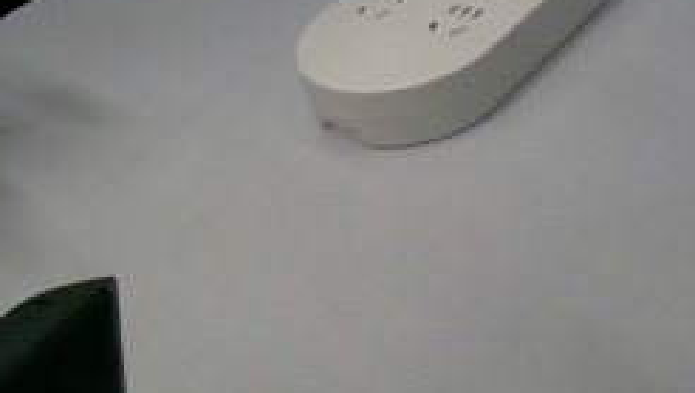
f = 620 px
Pixel (340, 165) sits 27.2 centimetres from the camera.
Pixel (481, 326) lies at roughly 19.5 centimetres from the camera.
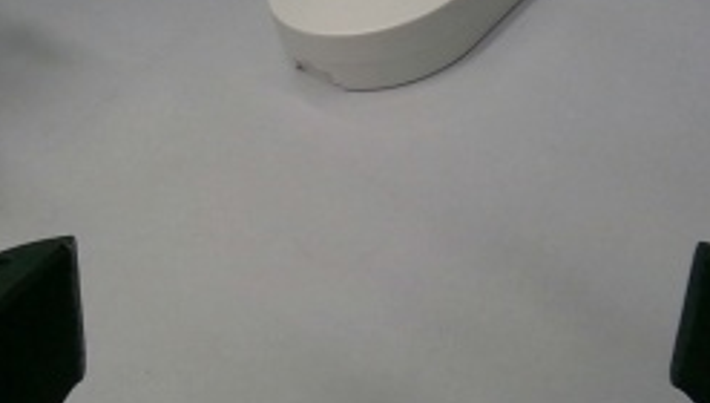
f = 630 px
Pixel (541, 113) sits 23.6 centimetres from the camera.
Pixel (33, 185) lies at roughly 28.5 centimetres from the camera.
